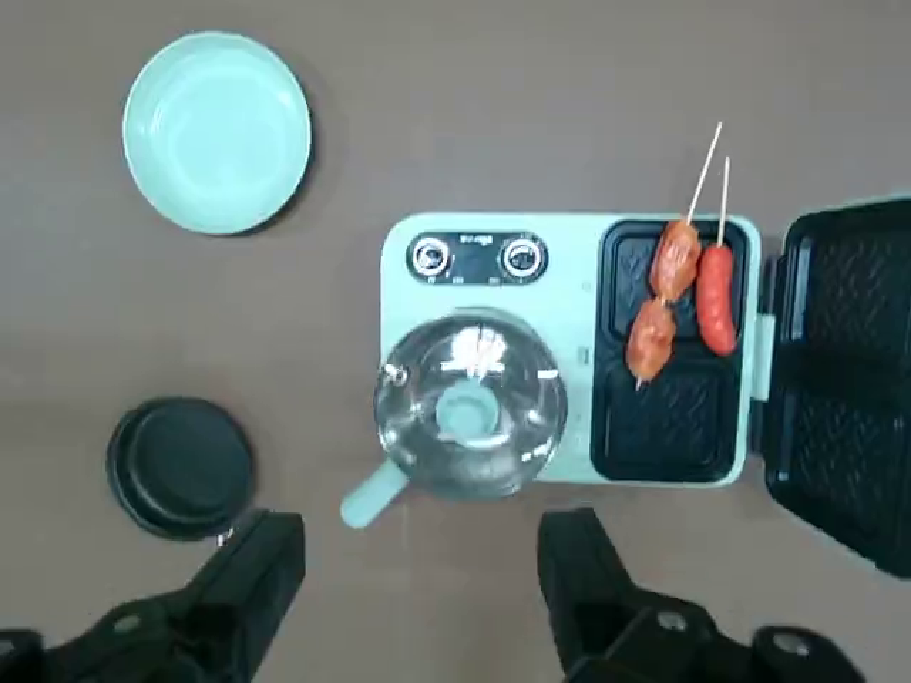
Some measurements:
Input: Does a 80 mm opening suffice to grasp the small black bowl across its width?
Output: no
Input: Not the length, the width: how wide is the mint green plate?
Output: around 194 mm
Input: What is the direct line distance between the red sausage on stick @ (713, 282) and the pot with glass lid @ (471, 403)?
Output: around 249 mm
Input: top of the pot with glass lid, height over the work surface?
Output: around 175 mm
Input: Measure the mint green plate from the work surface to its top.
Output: around 22 mm
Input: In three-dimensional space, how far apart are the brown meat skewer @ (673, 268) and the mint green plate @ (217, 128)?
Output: around 478 mm
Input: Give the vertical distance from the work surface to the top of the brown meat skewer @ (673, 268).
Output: around 71 mm
